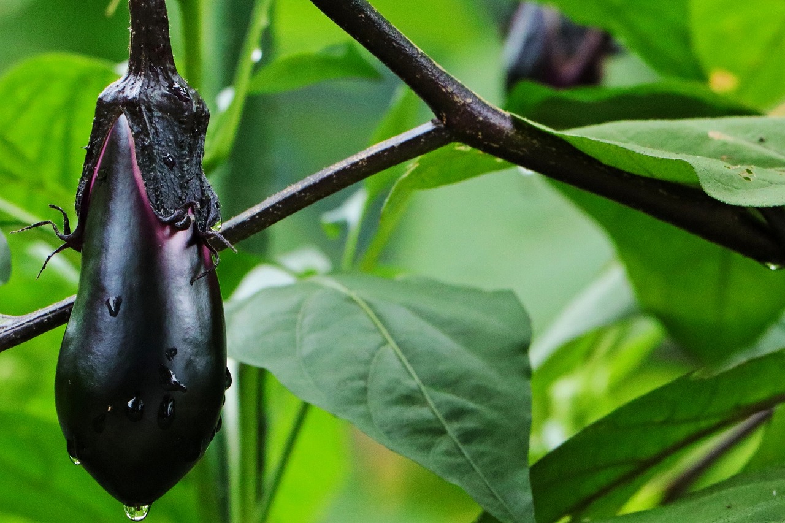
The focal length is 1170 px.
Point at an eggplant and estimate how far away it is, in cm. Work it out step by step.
Location: (140, 339)
Opposite edges: (124, 116), (143, 506)
Span in the image = √((143 − 124)² + (506 − 116)²) = 390 px
Actual span ≈ 8.4 cm
Distance = focal length × actual span / span in the image = 1170 × 8.4 / 390 = 25.2 cm
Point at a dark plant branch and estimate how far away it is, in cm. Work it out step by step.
Location: (336, 179)
Opposite edges: (216, 245), (444, 129)
Span in the image = √((444 − 216)² + (245 − 129)²) = 256 px
Actual span ≈ 6.2 cm
Distance = focal length × actual span / span in the image = 1170 × 6.2 / 256 = 28.3 cm
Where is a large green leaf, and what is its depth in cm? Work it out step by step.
Location: (406, 372)
Opposite edges: (256, 294), (527, 433)
Span in the image = √((527 − 256)² + (433 − 294)²) = 305 px
Actual span ≈ 8.6 cm
Distance = focal length × actual span / span in the image = 1170 × 8.6 / 305 = 33.0 cm
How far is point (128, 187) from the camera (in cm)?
25.8
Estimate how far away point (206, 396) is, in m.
0.253
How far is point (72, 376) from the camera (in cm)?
24.8
